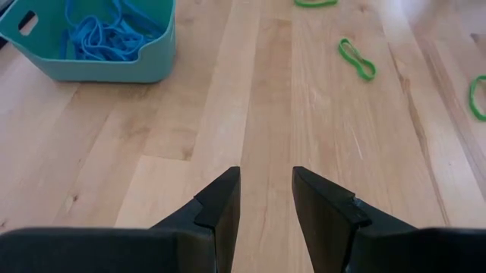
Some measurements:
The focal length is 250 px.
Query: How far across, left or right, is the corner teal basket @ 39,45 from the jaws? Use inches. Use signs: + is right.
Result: -9.1
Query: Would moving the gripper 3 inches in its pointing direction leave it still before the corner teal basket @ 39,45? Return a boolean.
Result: True
